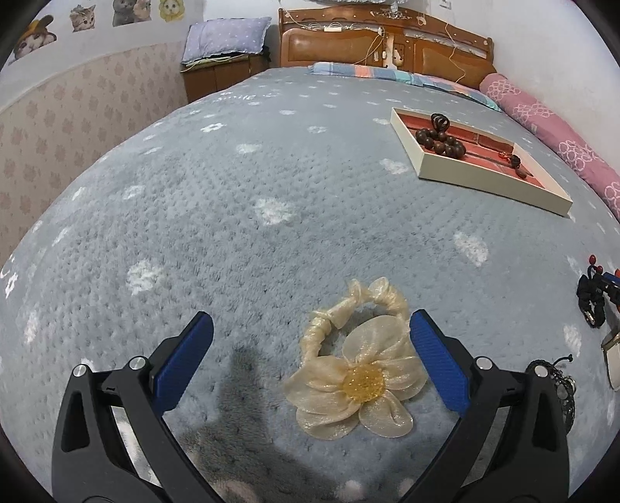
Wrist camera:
Now find how far the surface at <134, 232> is from the surface at <218, 178>. Answer: That's roughly 113 millimetres.
Now find how far the surface at <391, 275> is from the surface at <461, 95>. Answer: That's roughly 1613 millimetres.
Now find how far the surface at <231, 355> is from the surface at <328, 77>. Answer: That's roughly 1329 millimetres.
I'd like the distance from the camera to the surface at <461, 95>. Answer: About 1071 millimetres from the camera.
The surface at <391, 275> — depth? Answer: 168 millimetres from the camera.
